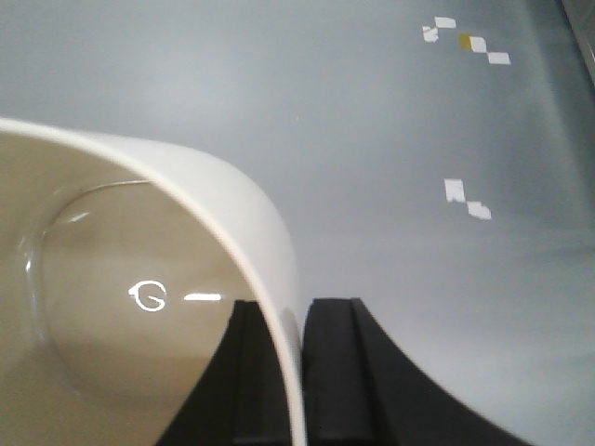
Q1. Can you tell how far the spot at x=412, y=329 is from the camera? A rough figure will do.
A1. The camera sees the spot at x=412, y=329 at a depth of 111 cm.

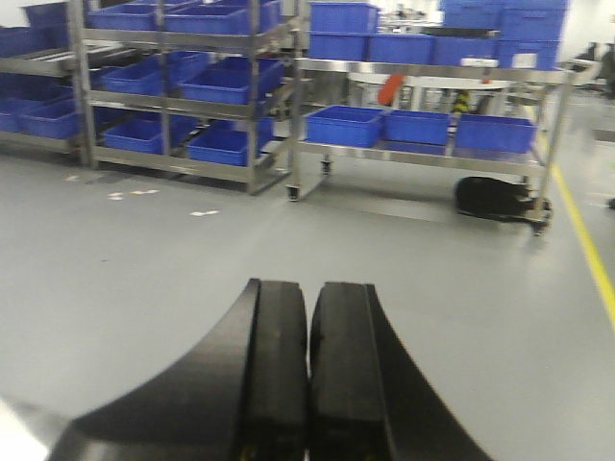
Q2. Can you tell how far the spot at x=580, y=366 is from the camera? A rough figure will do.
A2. The camera sees the spot at x=580, y=366 at a depth of 156 cm.

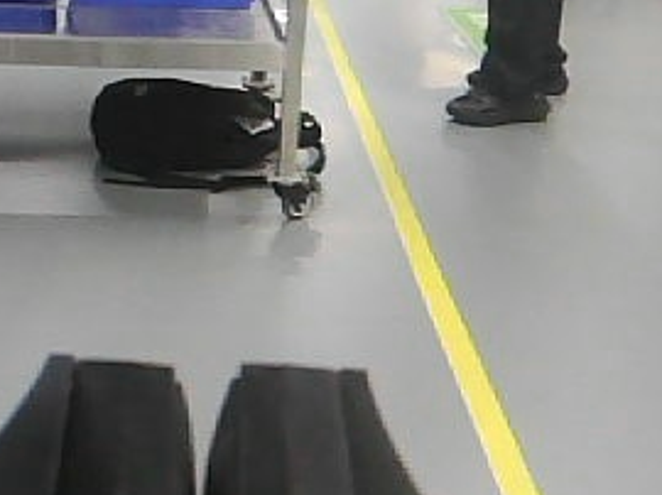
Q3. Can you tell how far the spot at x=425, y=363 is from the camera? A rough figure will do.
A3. The camera sees the spot at x=425, y=363 at a depth of 205 cm.

